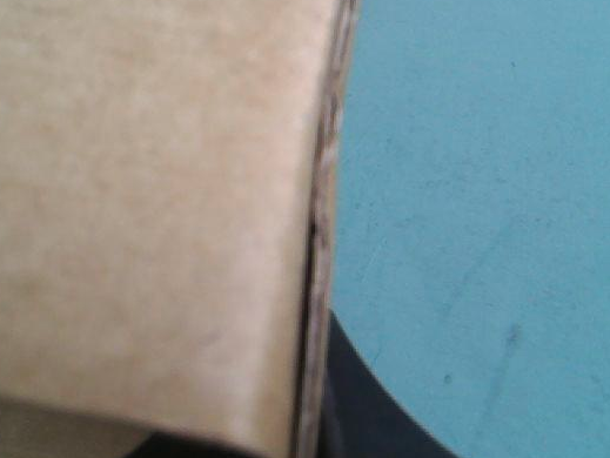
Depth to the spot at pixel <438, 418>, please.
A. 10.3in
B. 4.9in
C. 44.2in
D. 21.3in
A
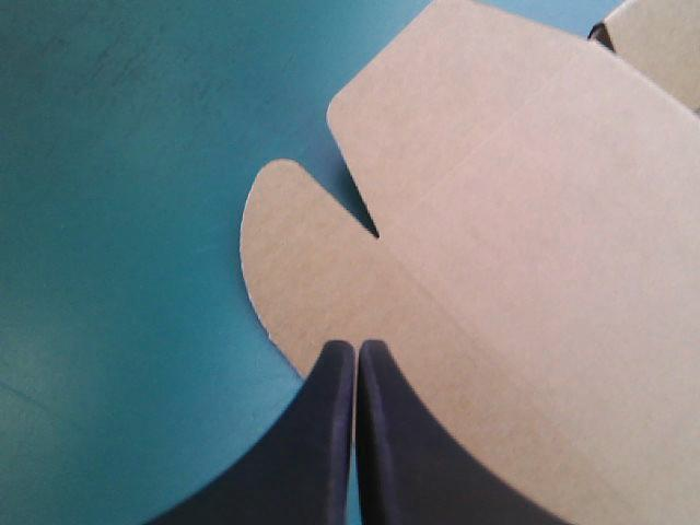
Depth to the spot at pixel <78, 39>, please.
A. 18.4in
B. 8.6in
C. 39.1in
A
